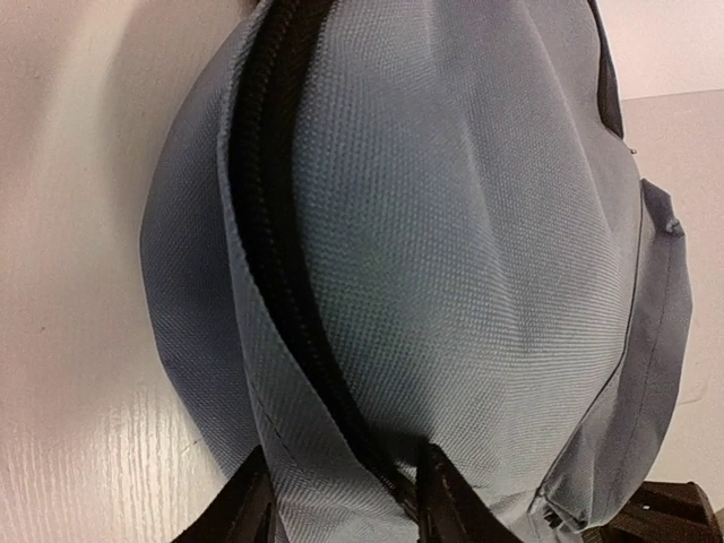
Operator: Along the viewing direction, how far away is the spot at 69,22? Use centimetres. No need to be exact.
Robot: The spot at 69,22 appears at a camera distance of 10 centimetres.
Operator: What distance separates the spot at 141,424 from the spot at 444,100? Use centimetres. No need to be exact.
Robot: As the crow flies, the spot at 141,424 to the spot at 444,100 is 15 centimetres.
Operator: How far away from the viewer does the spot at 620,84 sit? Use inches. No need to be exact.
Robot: From the viewpoint of this photo, the spot at 620,84 is 24 inches away.
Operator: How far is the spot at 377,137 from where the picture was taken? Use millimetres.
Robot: The depth of the spot at 377,137 is 79 millimetres.
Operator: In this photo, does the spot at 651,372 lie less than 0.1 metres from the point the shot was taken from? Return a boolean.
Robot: False
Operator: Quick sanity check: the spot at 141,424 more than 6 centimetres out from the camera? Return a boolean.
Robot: True
